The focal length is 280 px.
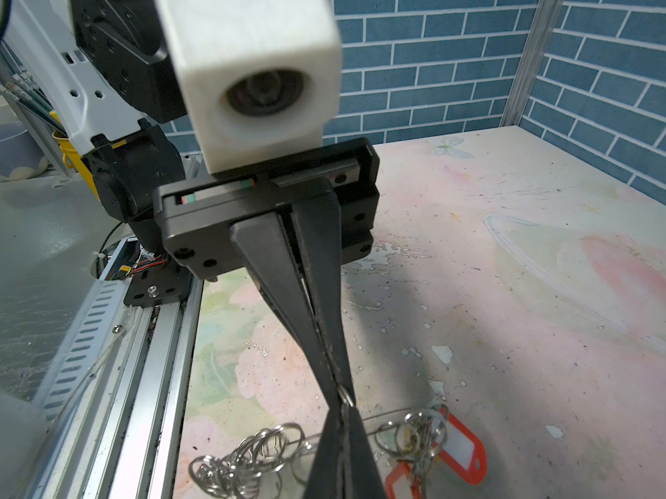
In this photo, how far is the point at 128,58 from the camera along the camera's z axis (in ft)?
0.551

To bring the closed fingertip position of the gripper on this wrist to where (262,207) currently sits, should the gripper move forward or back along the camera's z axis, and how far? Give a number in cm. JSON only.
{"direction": "forward", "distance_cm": 2.6}

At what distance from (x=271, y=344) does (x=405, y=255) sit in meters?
0.204

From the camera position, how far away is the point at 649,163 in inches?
18.92

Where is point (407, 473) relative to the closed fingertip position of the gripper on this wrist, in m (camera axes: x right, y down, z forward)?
(0.056, 0.107, 0.115)

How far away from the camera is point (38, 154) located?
0.590 m

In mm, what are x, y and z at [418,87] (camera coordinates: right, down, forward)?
(197, -346, 654)

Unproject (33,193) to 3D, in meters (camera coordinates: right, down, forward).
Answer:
(-0.558, -0.097, 0.544)

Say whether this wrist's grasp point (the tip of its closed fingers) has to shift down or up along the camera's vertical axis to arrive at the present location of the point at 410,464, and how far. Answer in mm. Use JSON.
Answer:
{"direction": "down", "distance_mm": 103}

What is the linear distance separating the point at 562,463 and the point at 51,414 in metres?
0.435

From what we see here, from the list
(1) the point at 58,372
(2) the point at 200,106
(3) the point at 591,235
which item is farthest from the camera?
(3) the point at 591,235

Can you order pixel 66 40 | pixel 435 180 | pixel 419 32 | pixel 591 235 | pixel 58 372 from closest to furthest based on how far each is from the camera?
pixel 66 40 → pixel 58 372 → pixel 591 235 → pixel 435 180 → pixel 419 32

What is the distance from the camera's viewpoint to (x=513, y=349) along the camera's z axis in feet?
0.911

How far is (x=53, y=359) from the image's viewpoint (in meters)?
0.295

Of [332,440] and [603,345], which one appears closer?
[332,440]

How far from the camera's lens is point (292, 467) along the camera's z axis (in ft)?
0.707

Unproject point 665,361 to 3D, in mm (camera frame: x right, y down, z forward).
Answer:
(324, 101, 261)

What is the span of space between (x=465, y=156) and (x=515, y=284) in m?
0.337

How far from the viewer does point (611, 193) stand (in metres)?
0.469

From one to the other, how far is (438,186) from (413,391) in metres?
0.363

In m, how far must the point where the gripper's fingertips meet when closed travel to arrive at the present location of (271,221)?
0.073

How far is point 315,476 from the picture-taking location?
0.211 feet

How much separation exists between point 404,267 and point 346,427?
301 mm

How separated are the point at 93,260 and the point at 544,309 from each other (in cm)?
58.3

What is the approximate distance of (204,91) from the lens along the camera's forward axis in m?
0.064

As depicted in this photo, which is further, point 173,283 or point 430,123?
point 430,123

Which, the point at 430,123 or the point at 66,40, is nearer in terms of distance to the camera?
the point at 66,40
